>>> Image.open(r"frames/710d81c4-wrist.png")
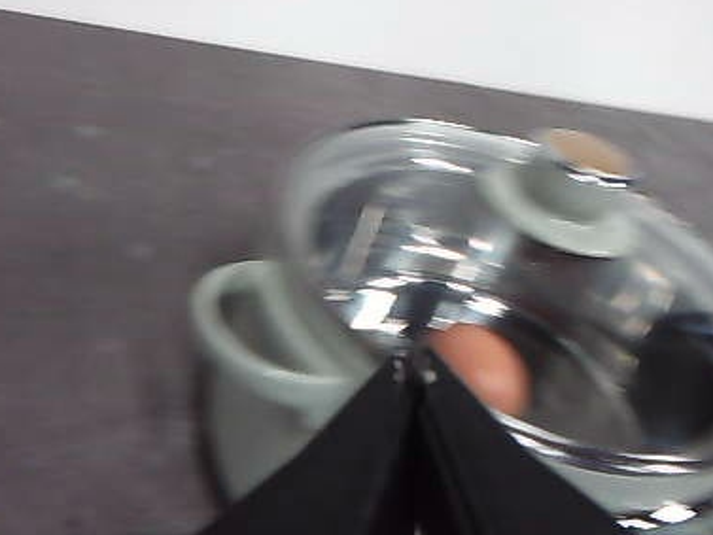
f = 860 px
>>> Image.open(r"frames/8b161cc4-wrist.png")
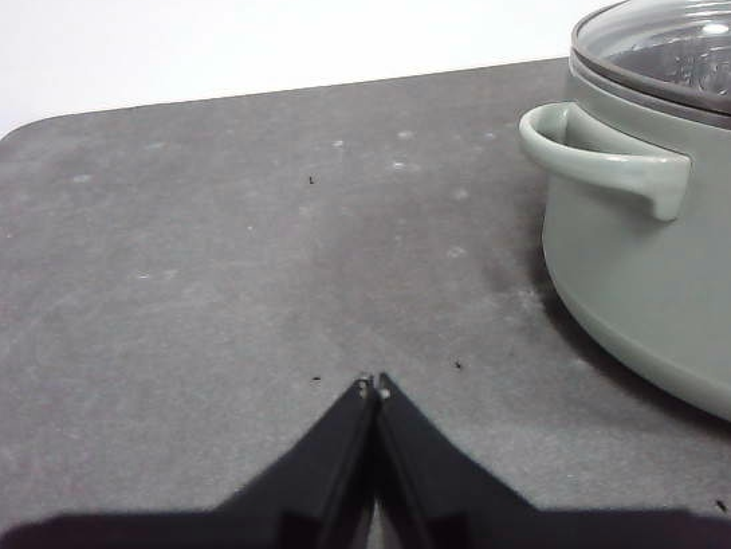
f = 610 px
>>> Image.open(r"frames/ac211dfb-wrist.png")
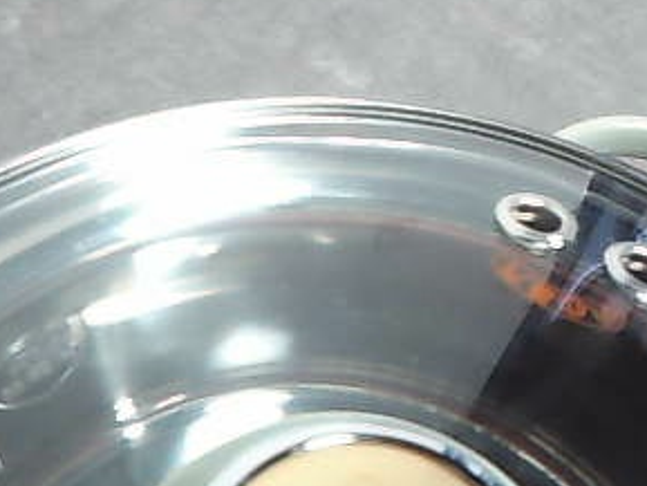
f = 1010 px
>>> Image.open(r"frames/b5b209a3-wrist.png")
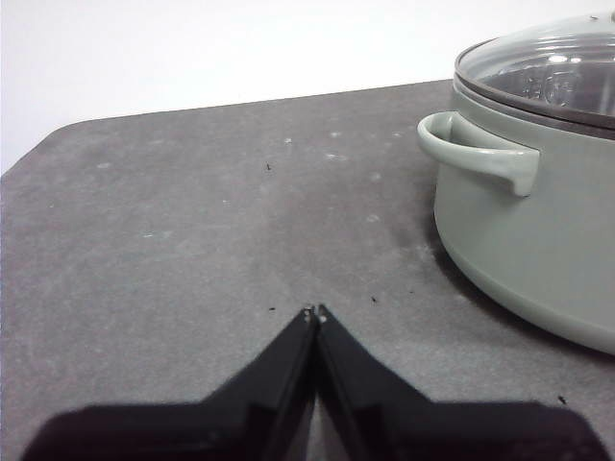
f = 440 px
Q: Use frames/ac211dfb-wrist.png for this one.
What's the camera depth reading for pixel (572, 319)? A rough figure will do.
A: I'd say 9 in.
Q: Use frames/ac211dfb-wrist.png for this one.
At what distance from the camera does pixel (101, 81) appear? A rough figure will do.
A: Depth: 16 in.
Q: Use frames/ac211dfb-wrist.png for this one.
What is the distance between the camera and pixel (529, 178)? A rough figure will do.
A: Looks like 9 in.
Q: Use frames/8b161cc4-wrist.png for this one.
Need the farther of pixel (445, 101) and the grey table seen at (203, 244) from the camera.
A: It's pixel (445, 101).
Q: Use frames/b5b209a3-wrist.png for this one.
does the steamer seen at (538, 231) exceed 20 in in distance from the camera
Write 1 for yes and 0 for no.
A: 0
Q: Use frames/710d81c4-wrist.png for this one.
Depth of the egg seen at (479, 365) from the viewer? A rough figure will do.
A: Maybe 17 in.
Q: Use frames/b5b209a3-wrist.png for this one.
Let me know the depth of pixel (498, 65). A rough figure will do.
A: I'd estimate 13 in.
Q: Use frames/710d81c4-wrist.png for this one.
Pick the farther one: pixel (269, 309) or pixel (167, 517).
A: Pixel (167, 517).
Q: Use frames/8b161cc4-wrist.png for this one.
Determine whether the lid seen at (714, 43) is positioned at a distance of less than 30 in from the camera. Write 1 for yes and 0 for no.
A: 1
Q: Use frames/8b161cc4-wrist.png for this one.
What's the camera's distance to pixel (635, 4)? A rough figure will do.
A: That's 13 in.
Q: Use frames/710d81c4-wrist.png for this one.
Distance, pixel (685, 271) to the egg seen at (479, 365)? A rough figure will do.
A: Straight line: 5 in.
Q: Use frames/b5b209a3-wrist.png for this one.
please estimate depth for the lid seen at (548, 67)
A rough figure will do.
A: 14 in.
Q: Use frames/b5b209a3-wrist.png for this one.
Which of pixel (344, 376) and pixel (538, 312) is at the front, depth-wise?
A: Pixel (344, 376).
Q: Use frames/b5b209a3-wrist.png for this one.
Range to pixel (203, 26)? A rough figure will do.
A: Roughly 27 in.
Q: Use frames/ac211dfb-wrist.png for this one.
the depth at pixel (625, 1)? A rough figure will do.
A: Somewhere near 17 in.
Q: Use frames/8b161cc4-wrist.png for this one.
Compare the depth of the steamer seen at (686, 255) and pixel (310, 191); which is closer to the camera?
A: It looks like the steamer seen at (686, 255) is nearer.
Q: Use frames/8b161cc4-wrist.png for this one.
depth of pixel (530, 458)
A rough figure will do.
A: Around 10 in.
